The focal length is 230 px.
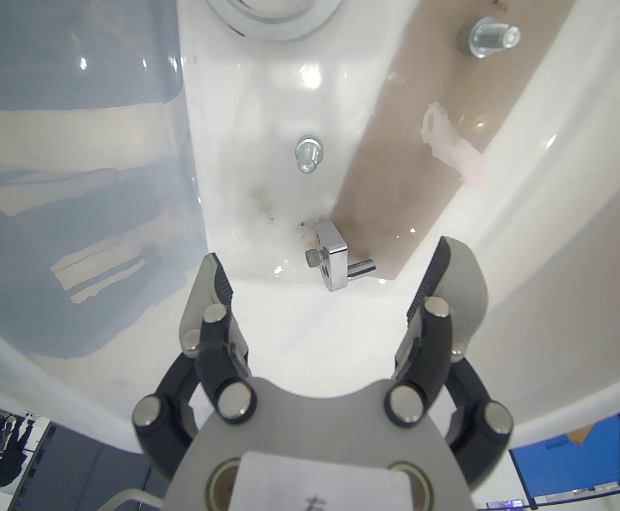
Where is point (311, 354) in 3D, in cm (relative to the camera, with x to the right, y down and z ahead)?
(-0.4, 12.2, 25.8)

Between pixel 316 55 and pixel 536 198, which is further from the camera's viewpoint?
pixel 536 198

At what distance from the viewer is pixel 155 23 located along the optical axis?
0.073 meters

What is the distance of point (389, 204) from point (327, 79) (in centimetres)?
6.9

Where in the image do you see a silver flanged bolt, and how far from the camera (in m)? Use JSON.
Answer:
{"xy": [307, 153], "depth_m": 0.109}

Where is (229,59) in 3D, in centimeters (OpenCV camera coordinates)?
(-3.3, -7.1, 8.4)

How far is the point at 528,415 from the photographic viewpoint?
4.29 inches

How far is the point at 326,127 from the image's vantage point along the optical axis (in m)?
0.102

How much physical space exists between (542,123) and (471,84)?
4.6 cm

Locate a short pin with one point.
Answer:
(332, 264)

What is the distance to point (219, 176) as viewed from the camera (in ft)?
0.377

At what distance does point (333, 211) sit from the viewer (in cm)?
13.2

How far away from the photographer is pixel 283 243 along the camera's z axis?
0.146 metres

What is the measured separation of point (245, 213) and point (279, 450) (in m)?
0.108

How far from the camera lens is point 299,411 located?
5.6 cm

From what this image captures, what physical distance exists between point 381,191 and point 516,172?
2.86 inches

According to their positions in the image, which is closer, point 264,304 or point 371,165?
point 371,165

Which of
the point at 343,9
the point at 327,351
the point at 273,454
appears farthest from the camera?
the point at 327,351

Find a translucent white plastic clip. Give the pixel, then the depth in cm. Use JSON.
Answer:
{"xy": [450, 146], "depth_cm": 10.9}

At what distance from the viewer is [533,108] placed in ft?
0.323
